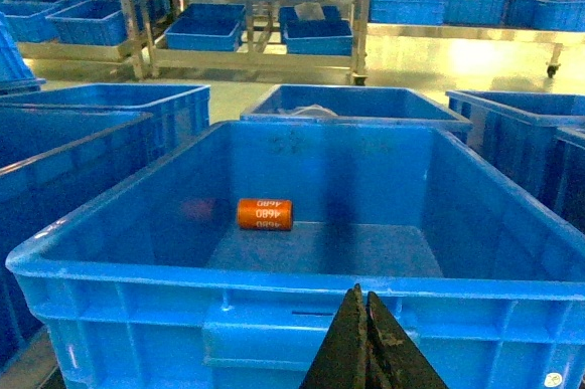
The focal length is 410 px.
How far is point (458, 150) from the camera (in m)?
0.46
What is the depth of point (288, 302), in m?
0.20
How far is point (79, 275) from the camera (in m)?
0.20
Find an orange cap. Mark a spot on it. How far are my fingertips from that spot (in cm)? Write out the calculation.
Where the fingertips would meet: at (350, 296), depth ~ 10.1 cm
Orange cap: at (264, 212), depth ~ 58.8 cm
Forward = object depth - fingertip depth = 58.8 - 10.1 = 48.7 cm
Right of the fingertips ~ -8.2 cm
Down from the fingertips ~ -1.2 cm
Distance = sqrt(forward**2 + right**2 + down**2) = sqrt(48.7**2 + (-8.2)**2 + (-1.2)**2) = 49.4 cm
